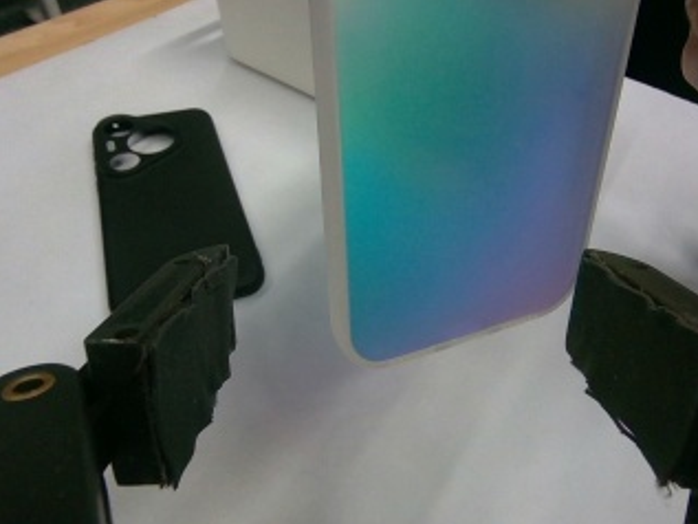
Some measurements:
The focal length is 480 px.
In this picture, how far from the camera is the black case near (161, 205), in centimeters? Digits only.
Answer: 27.7
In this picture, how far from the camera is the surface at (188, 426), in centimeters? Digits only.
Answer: 7.8
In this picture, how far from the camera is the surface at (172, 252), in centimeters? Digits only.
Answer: 25.6
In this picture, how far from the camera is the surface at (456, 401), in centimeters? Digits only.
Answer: 22.4
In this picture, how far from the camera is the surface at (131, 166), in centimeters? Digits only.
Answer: 29.8
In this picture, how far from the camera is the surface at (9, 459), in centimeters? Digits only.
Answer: 5.2
